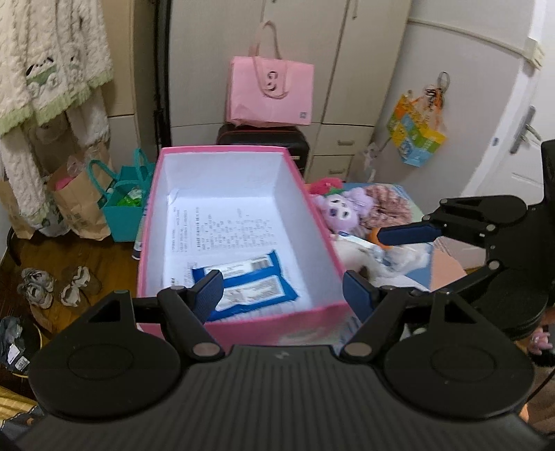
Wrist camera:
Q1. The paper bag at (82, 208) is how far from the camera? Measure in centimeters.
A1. 77.0 cm

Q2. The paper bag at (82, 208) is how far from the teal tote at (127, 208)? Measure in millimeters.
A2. 222 mm

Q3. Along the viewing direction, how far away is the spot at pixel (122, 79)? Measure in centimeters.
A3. 82.0 cm

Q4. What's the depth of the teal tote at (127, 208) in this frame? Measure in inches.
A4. 30.9 in

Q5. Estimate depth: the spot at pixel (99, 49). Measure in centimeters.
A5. 59.4 cm

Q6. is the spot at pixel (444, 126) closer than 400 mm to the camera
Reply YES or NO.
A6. NO

